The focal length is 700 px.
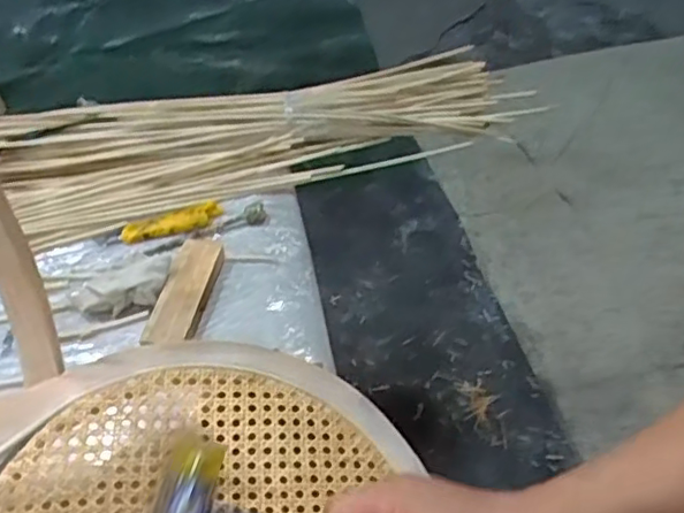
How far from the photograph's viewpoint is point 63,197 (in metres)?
0.99

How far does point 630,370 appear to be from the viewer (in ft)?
5.36

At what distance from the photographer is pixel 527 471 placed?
1528 mm

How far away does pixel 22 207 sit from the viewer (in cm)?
97.5

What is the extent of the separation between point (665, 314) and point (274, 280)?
1263 millimetres

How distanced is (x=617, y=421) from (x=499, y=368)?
0.28m

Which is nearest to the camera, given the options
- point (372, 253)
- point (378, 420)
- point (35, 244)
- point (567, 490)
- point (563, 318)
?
point (567, 490)

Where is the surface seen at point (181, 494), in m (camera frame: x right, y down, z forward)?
(-0.095, 0.140, 0.411)

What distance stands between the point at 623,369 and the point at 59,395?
1373mm

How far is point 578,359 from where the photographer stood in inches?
65.57

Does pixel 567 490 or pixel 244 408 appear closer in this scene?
pixel 567 490

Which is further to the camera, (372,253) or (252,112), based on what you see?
(372,253)

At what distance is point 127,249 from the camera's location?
0.94 meters

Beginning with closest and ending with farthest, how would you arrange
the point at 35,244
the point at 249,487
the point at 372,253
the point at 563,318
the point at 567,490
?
the point at 567,490 → the point at 249,487 → the point at 35,244 → the point at 563,318 → the point at 372,253

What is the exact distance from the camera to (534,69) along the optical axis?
2583 millimetres

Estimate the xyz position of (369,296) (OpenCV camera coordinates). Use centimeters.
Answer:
(7.3, 10.7, 187.7)

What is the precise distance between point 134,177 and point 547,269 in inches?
48.02

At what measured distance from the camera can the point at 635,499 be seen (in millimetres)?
428

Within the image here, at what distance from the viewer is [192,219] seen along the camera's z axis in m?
0.95

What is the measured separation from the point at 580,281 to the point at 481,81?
0.92 m

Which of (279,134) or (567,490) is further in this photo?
(279,134)

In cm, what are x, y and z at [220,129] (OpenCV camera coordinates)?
(-18.1, -18.9, 103.5)

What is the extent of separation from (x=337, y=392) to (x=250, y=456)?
0.11 metres
